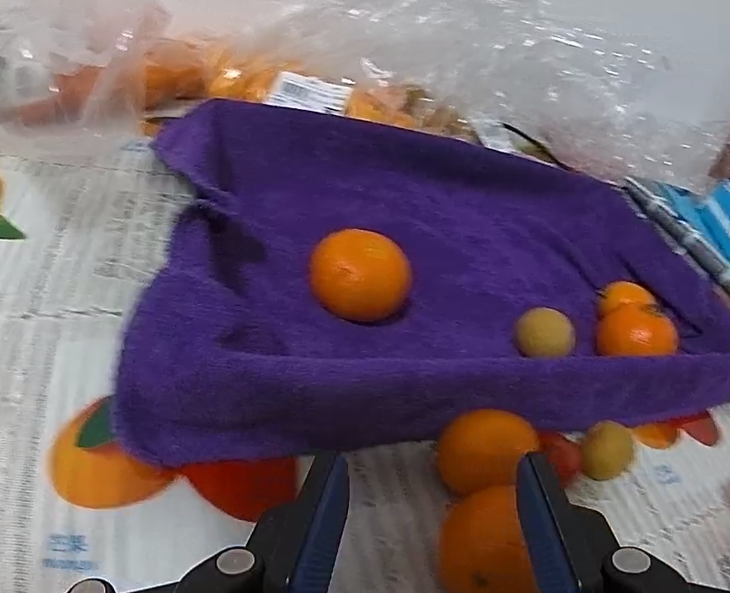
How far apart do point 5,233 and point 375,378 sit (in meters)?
0.189

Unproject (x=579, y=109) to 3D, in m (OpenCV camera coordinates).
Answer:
(0.223, -0.205, 0.485)

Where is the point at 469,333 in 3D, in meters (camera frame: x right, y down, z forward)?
(0.048, 0.017, 0.230)

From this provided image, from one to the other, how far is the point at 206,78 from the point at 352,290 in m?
0.259

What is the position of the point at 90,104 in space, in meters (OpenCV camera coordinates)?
(-0.151, -0.105, 0.234)

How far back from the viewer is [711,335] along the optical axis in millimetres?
289

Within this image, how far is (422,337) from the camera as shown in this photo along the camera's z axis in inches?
8.59

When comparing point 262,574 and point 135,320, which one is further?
point 135,320

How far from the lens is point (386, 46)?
40.8 cm

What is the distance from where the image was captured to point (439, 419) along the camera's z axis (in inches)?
6.59

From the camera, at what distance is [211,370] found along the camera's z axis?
13.1cm

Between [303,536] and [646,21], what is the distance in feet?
2.095

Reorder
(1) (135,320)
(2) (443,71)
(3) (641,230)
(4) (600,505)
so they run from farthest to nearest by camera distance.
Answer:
(2) (443,71) → (3) (641,230) → (4) (600,505) → (1) (135,320)

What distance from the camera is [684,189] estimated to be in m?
0.476

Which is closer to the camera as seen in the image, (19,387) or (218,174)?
(19,387)

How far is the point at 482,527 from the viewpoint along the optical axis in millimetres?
127

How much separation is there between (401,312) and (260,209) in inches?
3.68

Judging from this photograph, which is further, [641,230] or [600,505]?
[641,230]

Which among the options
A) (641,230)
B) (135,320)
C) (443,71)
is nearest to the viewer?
(135,320)

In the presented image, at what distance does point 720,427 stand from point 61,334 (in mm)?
341

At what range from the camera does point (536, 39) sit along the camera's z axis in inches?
17.52

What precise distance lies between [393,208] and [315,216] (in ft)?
0.179

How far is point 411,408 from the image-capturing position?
0.160 metres
